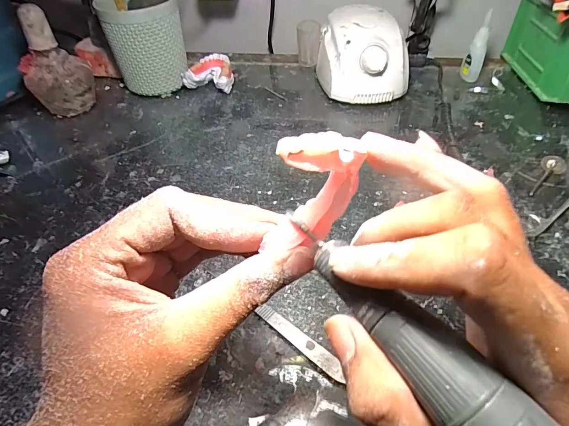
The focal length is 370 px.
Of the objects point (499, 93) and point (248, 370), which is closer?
point (248, 370)

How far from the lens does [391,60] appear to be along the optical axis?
439mm

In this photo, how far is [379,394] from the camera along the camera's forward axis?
0.12 m

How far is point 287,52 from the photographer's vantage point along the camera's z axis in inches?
23.21

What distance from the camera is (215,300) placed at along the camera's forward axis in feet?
0.47

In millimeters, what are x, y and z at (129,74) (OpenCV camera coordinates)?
(-201, -179, 474)

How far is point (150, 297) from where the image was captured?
145 millimetres

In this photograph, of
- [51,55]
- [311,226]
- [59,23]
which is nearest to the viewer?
[311,226]

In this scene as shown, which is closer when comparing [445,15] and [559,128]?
[559,128]

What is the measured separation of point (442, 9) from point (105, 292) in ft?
1.92

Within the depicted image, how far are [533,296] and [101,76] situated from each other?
0.57m

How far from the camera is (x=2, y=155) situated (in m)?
0.39

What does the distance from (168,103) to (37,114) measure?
0.16 metres

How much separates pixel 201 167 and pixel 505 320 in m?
0.33

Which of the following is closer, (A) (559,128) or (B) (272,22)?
(A) (559,128)

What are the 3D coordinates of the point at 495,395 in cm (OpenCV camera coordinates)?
(6.1, 5.3, 10.6)

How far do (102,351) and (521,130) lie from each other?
468 mm

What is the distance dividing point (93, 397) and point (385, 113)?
1.384 feet

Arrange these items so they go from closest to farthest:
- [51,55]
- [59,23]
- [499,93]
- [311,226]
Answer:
[311,226], [51,55], [499,93], [59,23]

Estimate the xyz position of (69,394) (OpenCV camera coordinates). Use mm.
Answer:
(-79, 67, 134)

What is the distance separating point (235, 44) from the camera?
0.58 meters

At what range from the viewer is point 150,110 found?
1.543 feet

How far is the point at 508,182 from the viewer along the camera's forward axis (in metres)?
0.36
